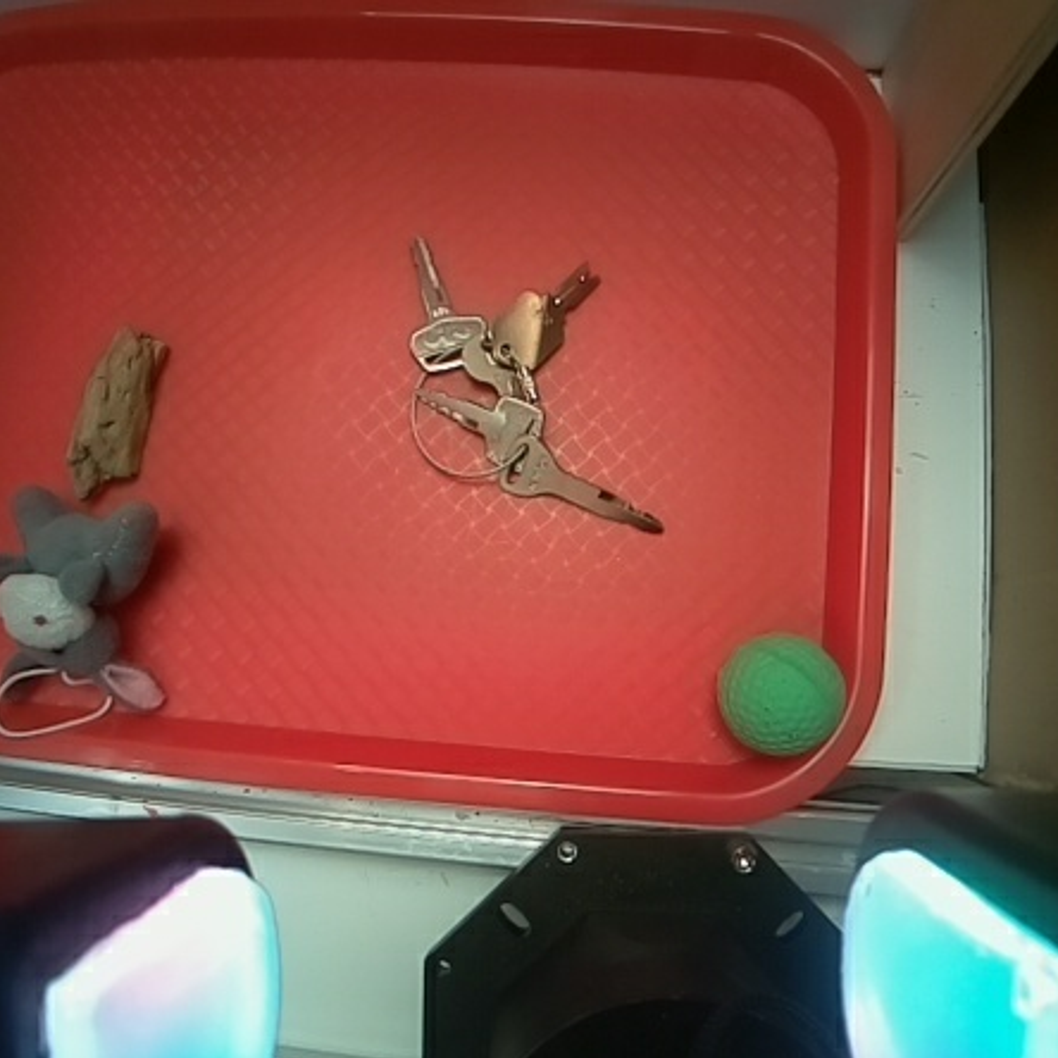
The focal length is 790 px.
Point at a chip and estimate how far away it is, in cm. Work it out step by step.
Position in the image: (115, 413)
Opposite edges: (95, 495), (134, 330)
Size in the image = sqrt((134 - 95)**2 + (495 - 330)**2) = 170 px
Real size ~ 6.5 cm
Distance = focal length * real size / size in the image = 790 * 6.5 / 170 = 30.2 cm
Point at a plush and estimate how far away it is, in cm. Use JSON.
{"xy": [67, 604], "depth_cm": 26.3}
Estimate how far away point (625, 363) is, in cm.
29.9
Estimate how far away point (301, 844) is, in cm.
28.6
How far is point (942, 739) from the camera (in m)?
0.288
